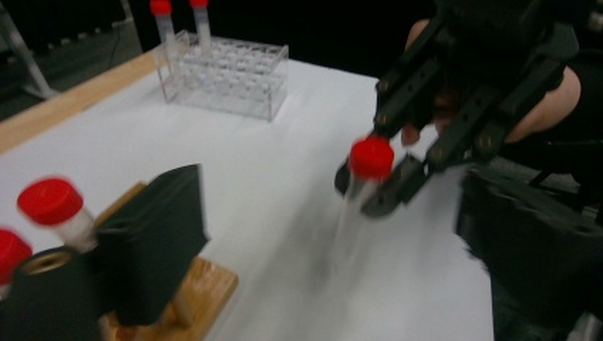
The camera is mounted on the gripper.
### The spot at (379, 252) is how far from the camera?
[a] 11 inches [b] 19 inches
a

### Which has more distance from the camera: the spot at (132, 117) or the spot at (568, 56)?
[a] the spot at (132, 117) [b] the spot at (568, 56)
a

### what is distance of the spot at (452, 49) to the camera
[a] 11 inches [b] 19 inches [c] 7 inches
c

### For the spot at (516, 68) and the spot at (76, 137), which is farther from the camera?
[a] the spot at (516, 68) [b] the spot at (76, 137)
b

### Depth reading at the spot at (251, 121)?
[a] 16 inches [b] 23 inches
a

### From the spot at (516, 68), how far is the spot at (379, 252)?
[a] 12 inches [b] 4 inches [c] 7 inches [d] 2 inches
c

